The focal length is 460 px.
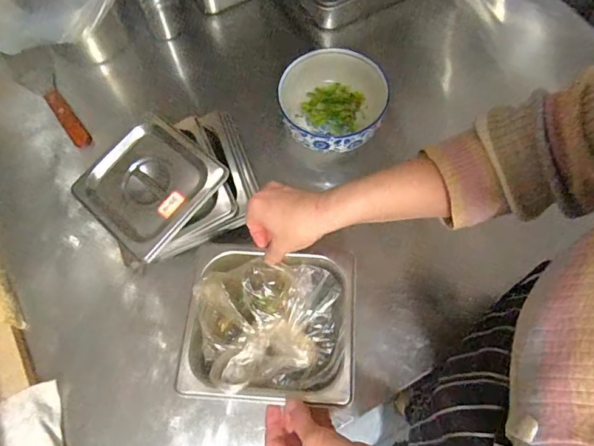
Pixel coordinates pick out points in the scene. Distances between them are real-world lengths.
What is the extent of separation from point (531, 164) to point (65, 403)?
53.8 centimetres

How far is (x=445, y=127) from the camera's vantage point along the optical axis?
0.953m

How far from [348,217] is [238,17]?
21.03 inches

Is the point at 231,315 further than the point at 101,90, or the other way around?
the point at 101,90

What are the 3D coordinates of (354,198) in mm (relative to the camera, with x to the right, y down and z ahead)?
(50, -21, 400)

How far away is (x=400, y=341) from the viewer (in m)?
0.548

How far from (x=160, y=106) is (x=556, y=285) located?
740 millimetres

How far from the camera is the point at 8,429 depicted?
505mm

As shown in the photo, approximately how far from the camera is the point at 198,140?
62.1cm

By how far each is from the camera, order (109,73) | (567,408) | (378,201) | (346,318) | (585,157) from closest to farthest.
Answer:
(567,408), (585,157), (378,201), (346,318), (109,73)

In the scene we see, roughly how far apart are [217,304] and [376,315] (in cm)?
19.8

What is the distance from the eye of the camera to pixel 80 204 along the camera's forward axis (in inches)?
25.12

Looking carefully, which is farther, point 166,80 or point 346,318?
point 166,80

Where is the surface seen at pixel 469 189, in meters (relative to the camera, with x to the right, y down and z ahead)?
(0.140, -0.027, 0.373)

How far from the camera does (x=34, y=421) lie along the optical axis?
510 mm

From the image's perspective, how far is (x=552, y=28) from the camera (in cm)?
77.6

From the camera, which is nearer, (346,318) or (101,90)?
(346,318)

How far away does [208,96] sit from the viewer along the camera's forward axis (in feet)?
2.819

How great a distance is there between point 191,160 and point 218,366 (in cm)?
27.8

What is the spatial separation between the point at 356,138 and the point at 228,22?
1.181ft

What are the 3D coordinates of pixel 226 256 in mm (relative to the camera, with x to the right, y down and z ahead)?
(-76, 36, 494)

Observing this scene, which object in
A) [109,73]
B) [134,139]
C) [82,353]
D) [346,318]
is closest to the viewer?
[346,318]

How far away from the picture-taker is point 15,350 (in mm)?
543
